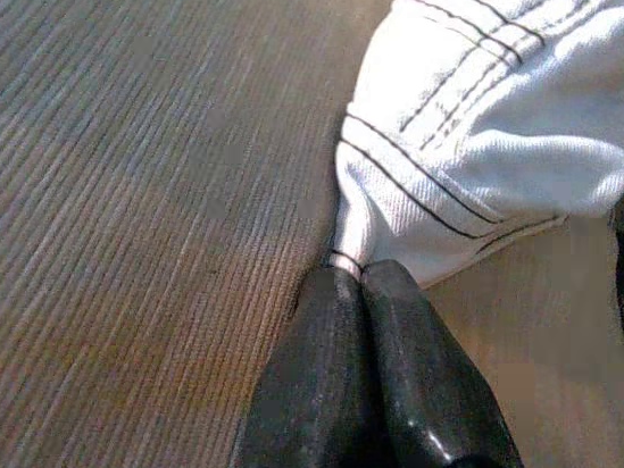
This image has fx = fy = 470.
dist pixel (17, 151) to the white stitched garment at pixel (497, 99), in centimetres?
9.2 centimetres
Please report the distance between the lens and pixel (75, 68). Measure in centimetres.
7.8 centimetres
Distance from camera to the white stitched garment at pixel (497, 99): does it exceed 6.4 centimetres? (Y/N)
Y
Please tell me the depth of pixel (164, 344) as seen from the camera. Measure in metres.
0.077 metres
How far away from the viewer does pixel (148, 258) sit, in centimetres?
7.8 centimetres
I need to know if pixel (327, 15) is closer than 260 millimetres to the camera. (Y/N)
Y
